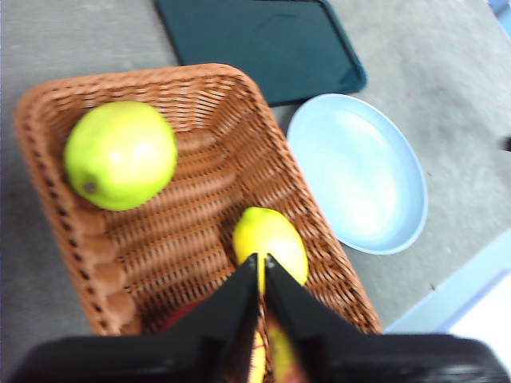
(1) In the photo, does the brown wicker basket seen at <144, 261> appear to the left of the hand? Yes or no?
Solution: Yes
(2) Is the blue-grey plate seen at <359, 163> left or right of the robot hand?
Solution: Right
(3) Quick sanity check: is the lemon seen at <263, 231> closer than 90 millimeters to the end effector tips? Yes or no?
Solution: No
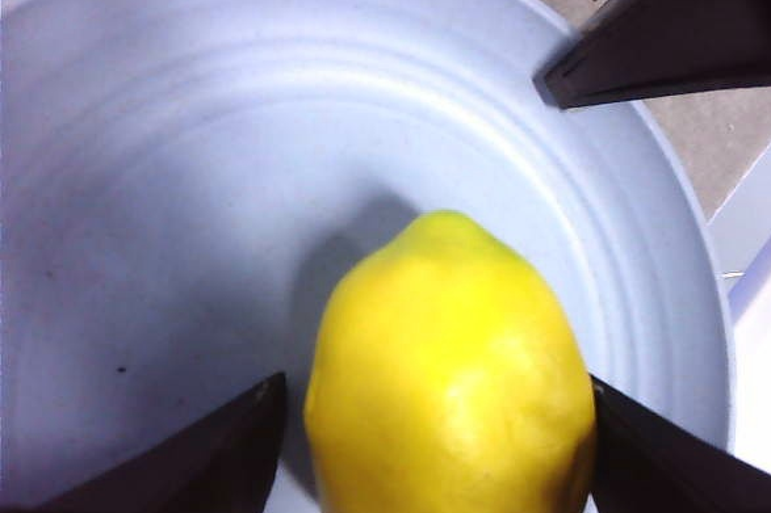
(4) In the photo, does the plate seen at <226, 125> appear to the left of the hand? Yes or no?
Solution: Yes
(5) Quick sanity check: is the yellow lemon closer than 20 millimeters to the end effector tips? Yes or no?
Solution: No
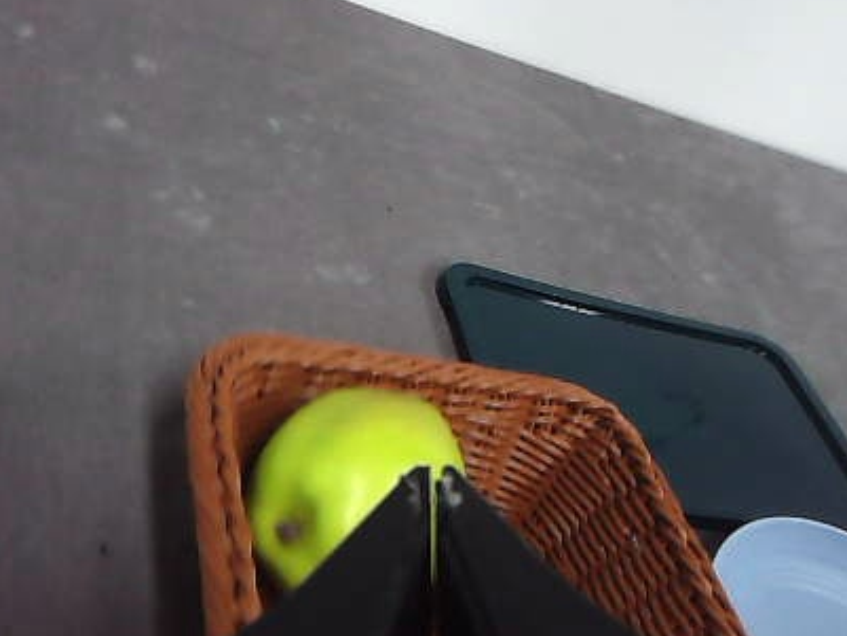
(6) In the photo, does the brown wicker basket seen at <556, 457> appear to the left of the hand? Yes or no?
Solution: No
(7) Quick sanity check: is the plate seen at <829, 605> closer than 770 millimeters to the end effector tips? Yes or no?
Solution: Yes
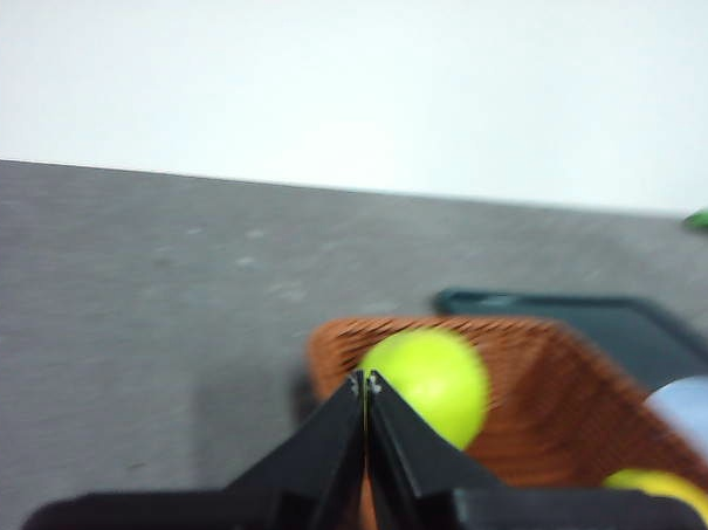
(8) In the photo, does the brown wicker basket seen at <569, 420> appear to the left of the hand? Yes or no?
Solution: No
